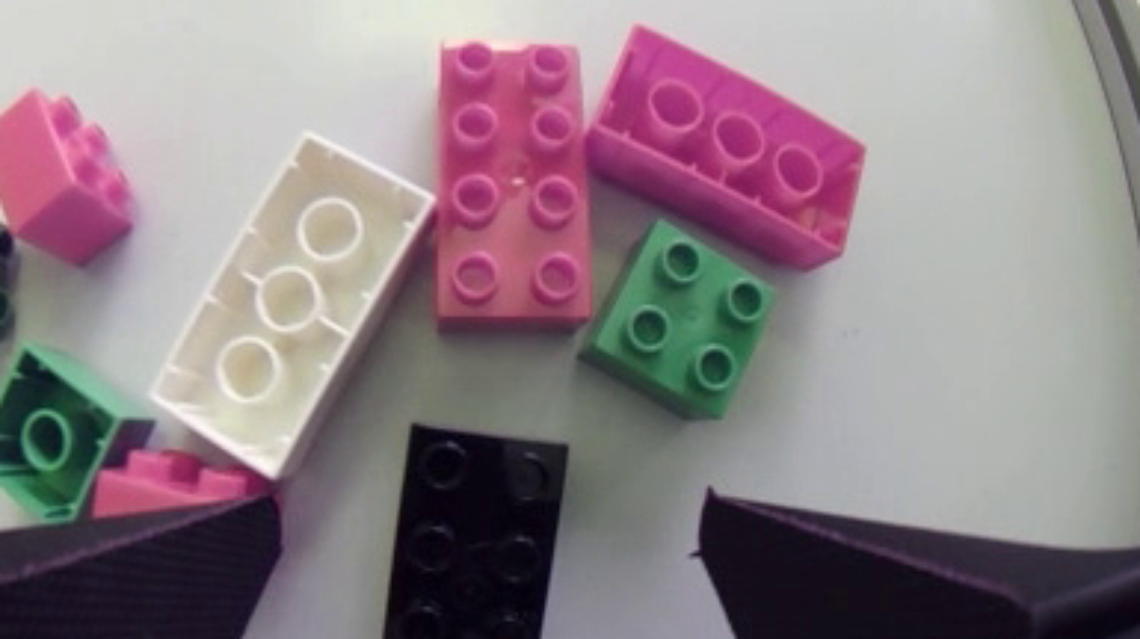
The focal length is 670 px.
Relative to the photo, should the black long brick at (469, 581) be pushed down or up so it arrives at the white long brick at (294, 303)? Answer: up
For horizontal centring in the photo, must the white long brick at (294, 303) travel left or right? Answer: right
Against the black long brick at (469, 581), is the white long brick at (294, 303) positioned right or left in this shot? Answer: left
